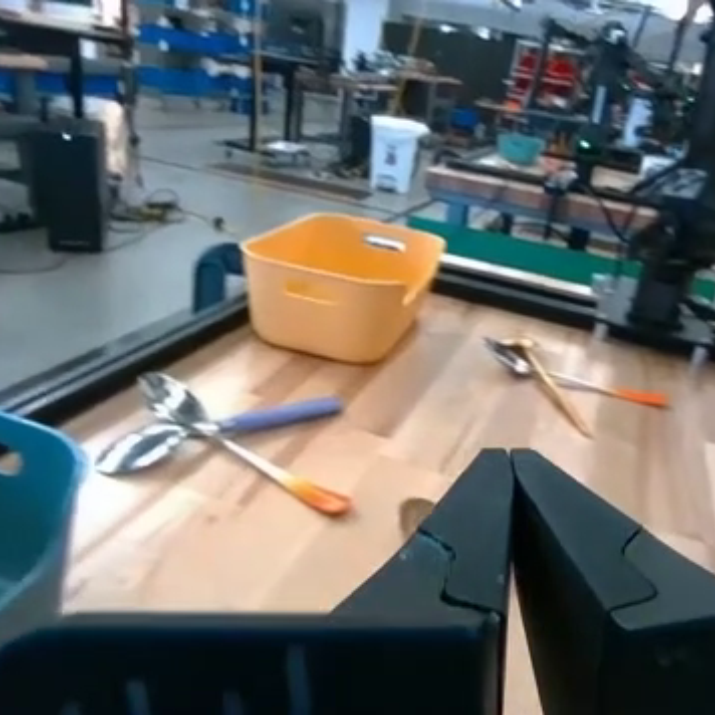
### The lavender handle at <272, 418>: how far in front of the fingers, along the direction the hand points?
30.4 cm

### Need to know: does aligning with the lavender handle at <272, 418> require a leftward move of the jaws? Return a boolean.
true

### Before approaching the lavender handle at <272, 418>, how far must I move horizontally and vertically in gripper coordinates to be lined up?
13.3 cm left, 12.7 cm down

